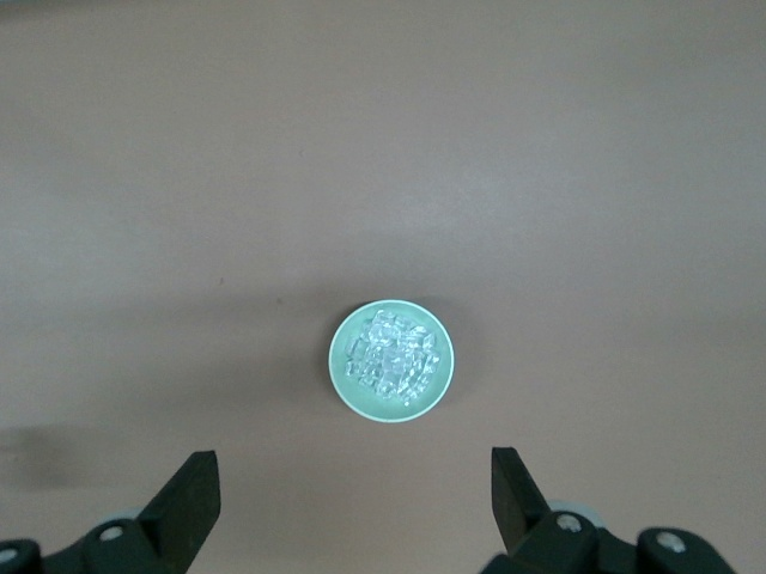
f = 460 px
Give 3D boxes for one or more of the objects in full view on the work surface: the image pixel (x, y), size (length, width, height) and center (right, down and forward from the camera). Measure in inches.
mint green bowl: [362, 401], [5.3, 5.3, 1.9], [0.4, 3.2, 20.7] in

